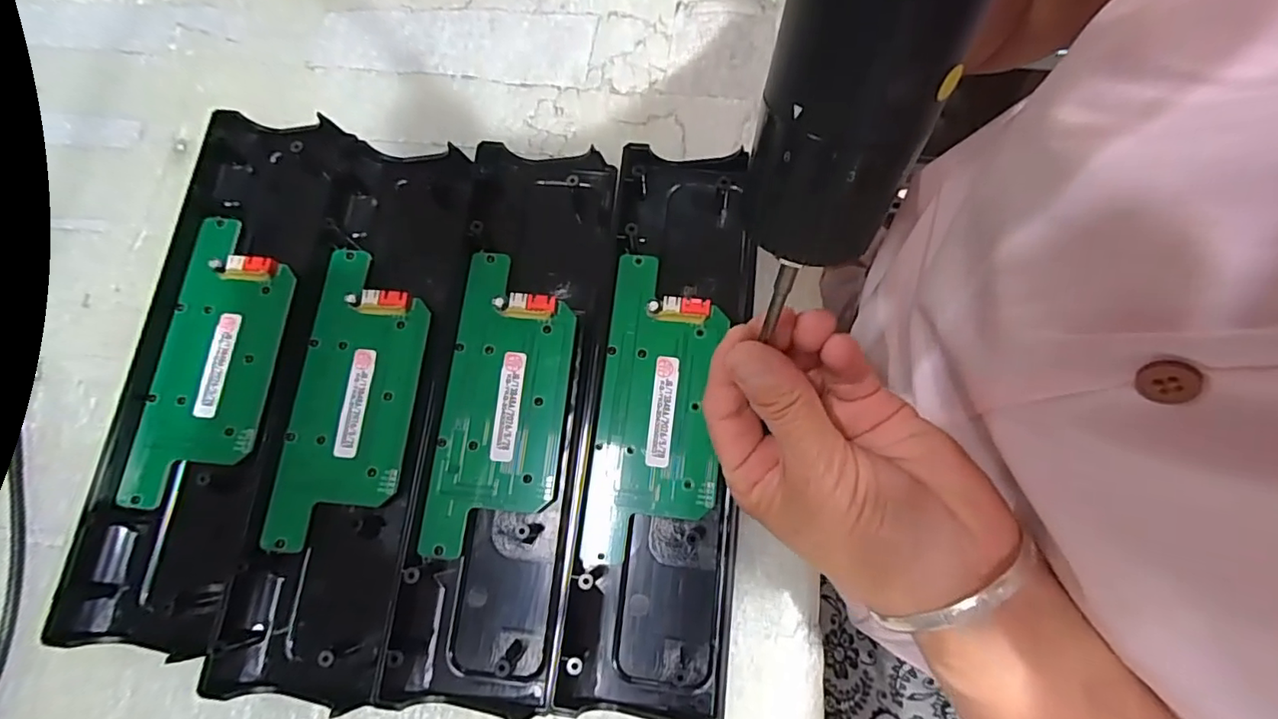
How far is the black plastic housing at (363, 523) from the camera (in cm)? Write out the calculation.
Edges: (363, 140), (283, 695)
Real size ≈ 26.1 cm
Apparent size = √((363 − 283)² + (695 − 140)²) = 561 px
Focal length ≈ 570 px
Distance = focal length × real size / apparent size = 570 × 26.1 / 561 = 26.5 cm
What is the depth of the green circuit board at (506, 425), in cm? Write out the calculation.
Edges: (508, 255), (451, 560)
Real size ≈ 13.8 cm
Apparent size = √((508 − 451)² + (560 − 255)²) = 310 px
Distance = focal length × real size / apparent size = 570 × 13.8 / 310 = 25.4 cm
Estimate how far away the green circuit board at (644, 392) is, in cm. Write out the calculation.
Edges: (656, 257), (615, 565)
Real size ≈ 13.8 cm
Apparent size = √((656 − 615)² + (565 − 257)²) = 311 px
Distance = focal length × real size / apparent size = 570 × 13.8 / 311 = 25.3 cm
